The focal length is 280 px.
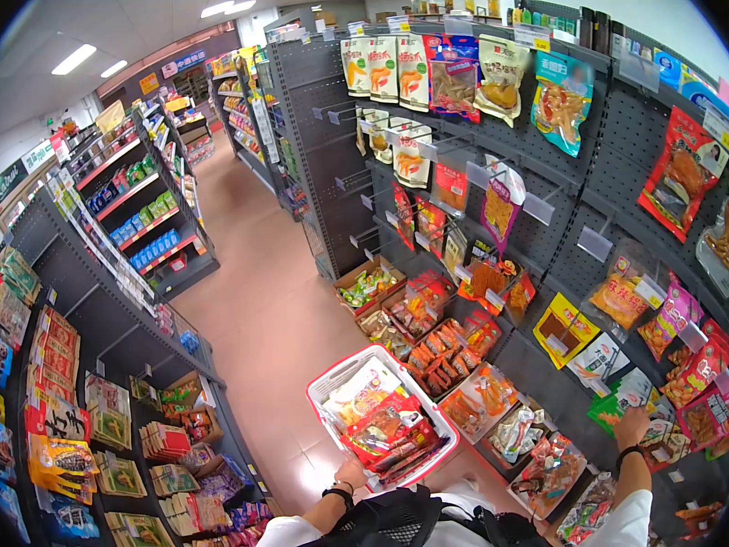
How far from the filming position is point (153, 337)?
1021mm

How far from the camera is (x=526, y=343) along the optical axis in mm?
921

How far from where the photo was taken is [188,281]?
2.00 metres

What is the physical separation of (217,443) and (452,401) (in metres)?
1.20

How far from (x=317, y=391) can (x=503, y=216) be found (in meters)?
0.76

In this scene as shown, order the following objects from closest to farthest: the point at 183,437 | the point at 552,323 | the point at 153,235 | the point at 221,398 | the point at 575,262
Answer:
the point at 575,262 < the point at 552,323 < the point at 183,437 < the point at 221,398 < the point at 153,235

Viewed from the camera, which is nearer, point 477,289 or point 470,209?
point 470,209

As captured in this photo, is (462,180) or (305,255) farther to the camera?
(305,255)

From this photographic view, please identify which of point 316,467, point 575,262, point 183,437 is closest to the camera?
point 575,262

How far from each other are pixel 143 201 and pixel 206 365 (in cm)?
121.7

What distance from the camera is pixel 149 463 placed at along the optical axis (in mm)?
693

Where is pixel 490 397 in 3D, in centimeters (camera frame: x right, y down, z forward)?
(59.9, 58.3, 114.3)

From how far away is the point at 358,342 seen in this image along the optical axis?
1.73 metres

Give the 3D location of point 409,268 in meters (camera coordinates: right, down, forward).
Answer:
(0.231, -0.026, 1.430)

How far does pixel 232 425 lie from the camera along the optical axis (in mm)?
1236

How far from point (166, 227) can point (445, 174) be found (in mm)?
2011

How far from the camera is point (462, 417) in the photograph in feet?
3.55

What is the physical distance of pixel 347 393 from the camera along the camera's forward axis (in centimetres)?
85.3

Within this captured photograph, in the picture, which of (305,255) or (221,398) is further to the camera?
(305,255)

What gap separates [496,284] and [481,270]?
73 millimetres

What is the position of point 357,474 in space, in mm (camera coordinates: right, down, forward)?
(-16, 472, 537)

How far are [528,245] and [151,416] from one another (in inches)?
66.91

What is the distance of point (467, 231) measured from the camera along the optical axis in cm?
94.0
